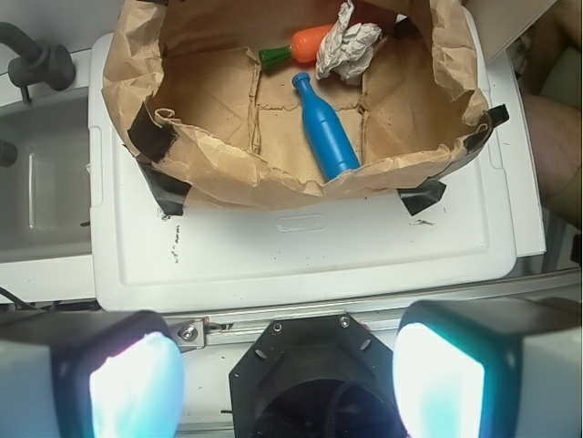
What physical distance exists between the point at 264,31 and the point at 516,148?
286 mm

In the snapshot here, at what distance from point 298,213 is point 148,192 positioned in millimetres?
148

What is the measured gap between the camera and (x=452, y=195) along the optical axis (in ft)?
0.95

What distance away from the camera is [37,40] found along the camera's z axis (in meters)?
0.29

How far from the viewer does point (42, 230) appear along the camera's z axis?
0.37 m

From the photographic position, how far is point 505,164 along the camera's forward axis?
292 millimetres

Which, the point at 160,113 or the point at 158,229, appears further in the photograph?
the point at 158,229

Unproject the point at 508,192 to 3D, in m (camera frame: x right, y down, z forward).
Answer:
(0.233, -0.030, 0.287)

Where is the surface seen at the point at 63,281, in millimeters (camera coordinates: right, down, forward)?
(-229, 62, 308)

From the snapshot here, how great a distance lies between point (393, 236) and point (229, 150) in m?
0.19

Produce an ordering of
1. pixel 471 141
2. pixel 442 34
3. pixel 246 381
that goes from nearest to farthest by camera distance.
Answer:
1. pixel 471 141
2. pixel 442 34
3. pixel 246 381

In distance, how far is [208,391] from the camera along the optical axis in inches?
11.04

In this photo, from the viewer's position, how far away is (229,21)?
0.28 m

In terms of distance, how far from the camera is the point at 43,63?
0.28 meters

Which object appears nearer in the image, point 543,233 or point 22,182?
point 543,233

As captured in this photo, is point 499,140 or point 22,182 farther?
point 22,182

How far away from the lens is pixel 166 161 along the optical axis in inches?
7.06

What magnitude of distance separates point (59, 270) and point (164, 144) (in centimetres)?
23.8

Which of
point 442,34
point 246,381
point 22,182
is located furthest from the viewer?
point 22,182

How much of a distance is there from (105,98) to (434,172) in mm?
222

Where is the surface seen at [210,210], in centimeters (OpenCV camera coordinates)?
(-6.4, -1.3, 29.1)

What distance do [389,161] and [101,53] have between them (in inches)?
13.05

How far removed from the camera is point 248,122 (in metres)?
0.29
